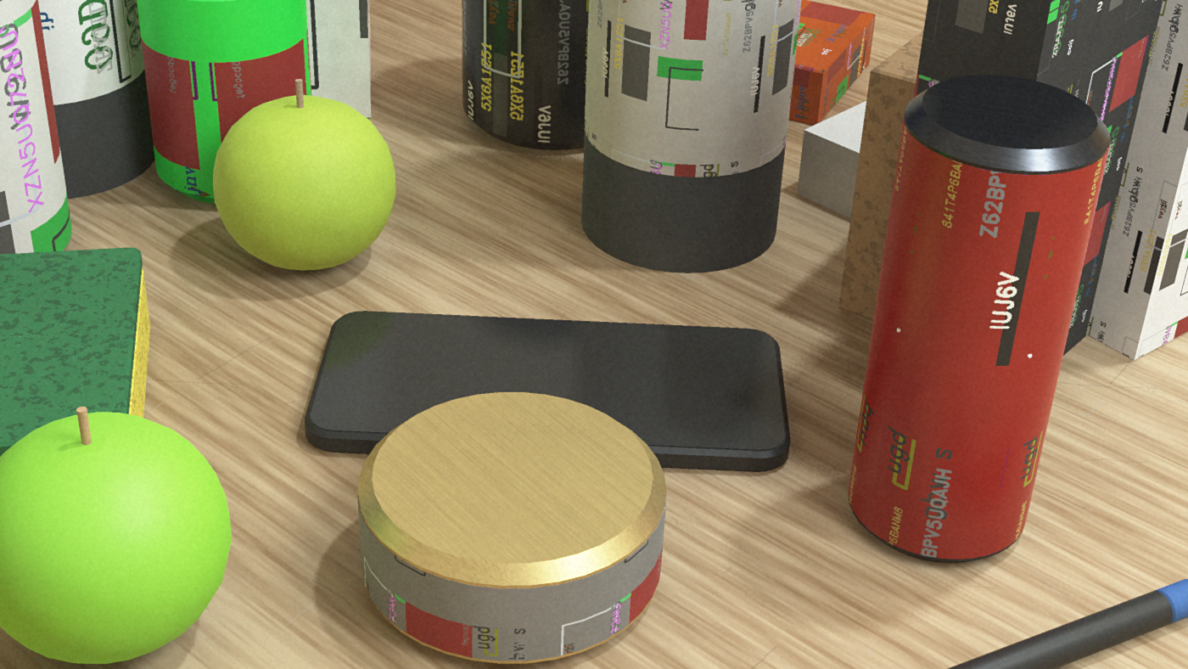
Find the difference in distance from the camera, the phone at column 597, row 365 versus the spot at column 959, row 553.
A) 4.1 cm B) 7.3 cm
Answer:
B)
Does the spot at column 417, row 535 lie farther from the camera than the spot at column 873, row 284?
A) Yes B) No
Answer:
B)
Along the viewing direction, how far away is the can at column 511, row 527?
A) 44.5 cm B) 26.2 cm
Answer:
A)
